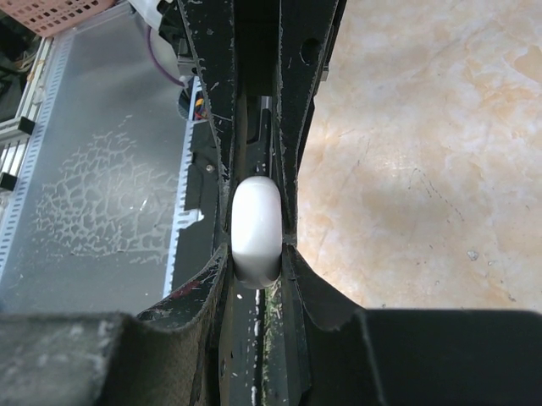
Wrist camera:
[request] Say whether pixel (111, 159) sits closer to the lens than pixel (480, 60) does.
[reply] No
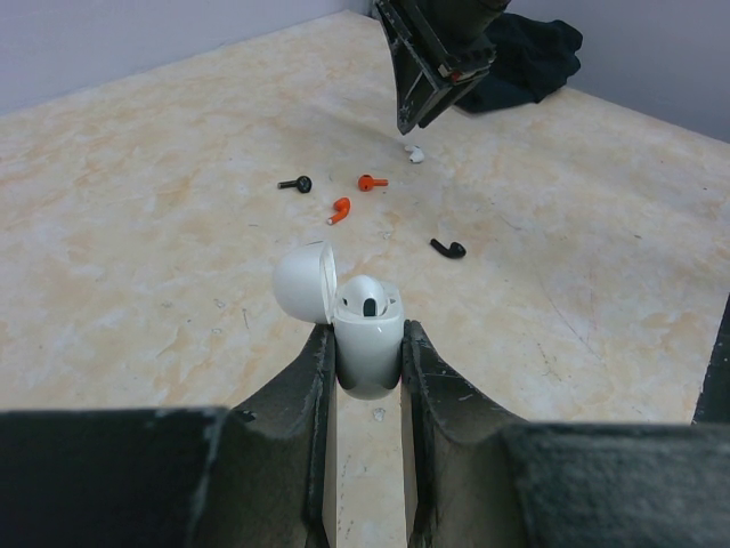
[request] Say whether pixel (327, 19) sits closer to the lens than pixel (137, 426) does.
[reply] No
